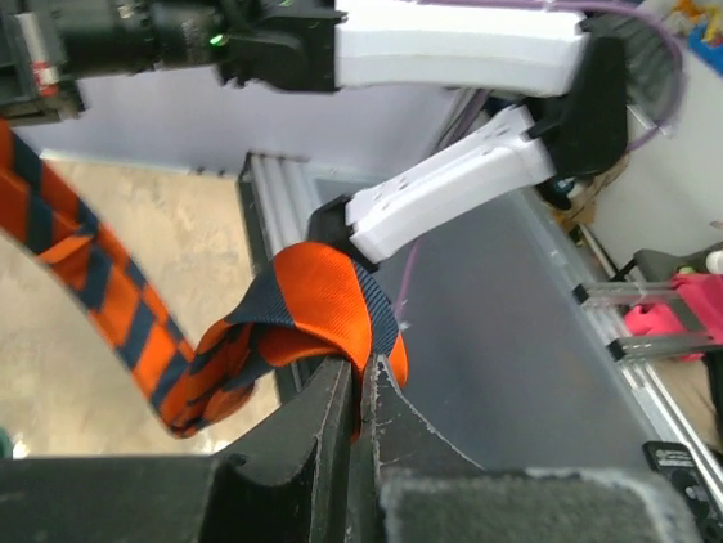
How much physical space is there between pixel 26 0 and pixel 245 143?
0.454 m

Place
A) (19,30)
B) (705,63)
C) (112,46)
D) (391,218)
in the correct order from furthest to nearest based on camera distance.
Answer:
(705,63) > (391,218) > (112,46) > (19,30)

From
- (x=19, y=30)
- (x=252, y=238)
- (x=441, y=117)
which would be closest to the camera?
(x=19, y=30)

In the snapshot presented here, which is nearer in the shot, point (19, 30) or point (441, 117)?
point (19, 30)

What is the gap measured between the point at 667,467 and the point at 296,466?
742 millimetres

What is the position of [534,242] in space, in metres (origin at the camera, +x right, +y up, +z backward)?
(0.318, 0.053, -0.907)

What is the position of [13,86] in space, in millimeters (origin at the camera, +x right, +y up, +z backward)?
(-214, 114, -318)

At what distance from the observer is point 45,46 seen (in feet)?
1.016

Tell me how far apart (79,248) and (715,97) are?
262.3 centimetres

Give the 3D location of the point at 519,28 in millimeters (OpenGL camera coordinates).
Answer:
(114, 175, -356)

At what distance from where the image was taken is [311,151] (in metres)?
0.805

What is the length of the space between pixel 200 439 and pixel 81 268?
217mm

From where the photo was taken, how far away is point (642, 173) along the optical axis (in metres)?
2.402

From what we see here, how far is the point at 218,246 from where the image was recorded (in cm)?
64.1

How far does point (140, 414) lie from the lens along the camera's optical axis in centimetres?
47.0

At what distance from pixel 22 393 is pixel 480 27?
482mm

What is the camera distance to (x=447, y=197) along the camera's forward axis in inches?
17.96

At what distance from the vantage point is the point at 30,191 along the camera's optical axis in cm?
34.1

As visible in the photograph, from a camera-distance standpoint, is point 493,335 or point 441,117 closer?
point 493,335

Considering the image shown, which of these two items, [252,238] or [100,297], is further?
[252,238]

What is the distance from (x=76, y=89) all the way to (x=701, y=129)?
2568mm

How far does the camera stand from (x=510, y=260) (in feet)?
2.752

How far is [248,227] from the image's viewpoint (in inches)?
26.88
